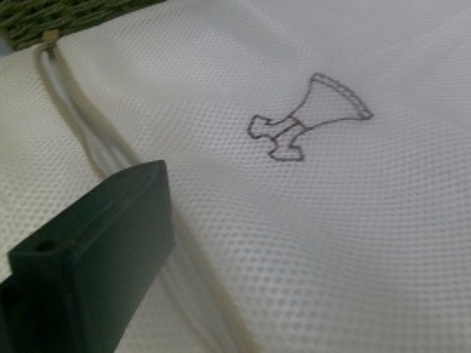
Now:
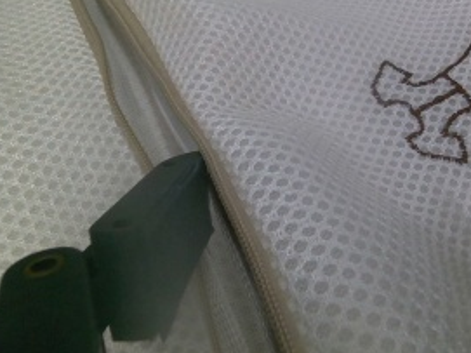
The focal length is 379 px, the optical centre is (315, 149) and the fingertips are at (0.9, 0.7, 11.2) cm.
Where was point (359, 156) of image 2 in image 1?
[240, 167]
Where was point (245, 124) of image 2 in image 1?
[172, 162]
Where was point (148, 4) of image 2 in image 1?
[109, 106]
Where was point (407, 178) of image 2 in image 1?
[269, 173]
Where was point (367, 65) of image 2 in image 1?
[244, 119]
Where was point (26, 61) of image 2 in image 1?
[38, 151]
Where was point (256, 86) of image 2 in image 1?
[177, 140]
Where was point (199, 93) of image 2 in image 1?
[142, 147]
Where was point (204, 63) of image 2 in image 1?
[144, 131]
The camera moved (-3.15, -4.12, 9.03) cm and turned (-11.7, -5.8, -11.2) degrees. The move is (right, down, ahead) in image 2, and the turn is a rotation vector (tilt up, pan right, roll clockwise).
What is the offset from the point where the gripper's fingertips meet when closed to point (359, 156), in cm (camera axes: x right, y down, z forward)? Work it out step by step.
Same point in image 1: (240, 167)
Lens distortion: small
Without the rotation = (240, 167) rotated by (11.7, 5.8, 11.2) degrees = (284, 79)
Shift in y = 79 - 156 = -77 px
Pixels from centre = 79 - 149 = -70 px
Depth = (focal length * move down - pixels from centre * move ahead) / shift = (379 * (-4.12) - (-70) * 9.03) / (-77) = (-1561.48 - (-632.1)) / (-77) = -929.38 / (-77) = 12.1 cm
Right of the camera = (x - centre x) * depth / focal length = (359 - 315) * 12.1 / 379 = 1.4 cm
Down from the camera = (y - centre y) * depth / focal length = (156 - 149) * 12.1 / 379 = 0.2 cm
From the fingertips = (right, down, depth) - fingertips = (1.4, 0.2, 12.1) - (0.9, 0.7, 11.2) = (0.5, -0.5, 0.9) cm
Is that point where the fingertips would close? maybe
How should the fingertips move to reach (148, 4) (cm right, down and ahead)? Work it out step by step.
Same point in image 1: (109, 106)
Lens distortion: small, but the shift is too small to rely on once the turn is undone
Estimated depth: about 13.4 cm
Right of the camera = (x - centre x) * depth / focal length = (148 - 315) * 13.4 / 379 = -5.9 cm
Down from the camera = (y - centre y) * depth / focal length = (4 - 149) * 13.4 / 379 = -5.1 cm
From the fingertips = (right, down, depth) - fingertips = (-5.9, -5.1, 13.4) - (0.9, 0.7, 11.2) = (-6.8, -5.8, 2.2) cm
Is that point where the fingertips would close? no
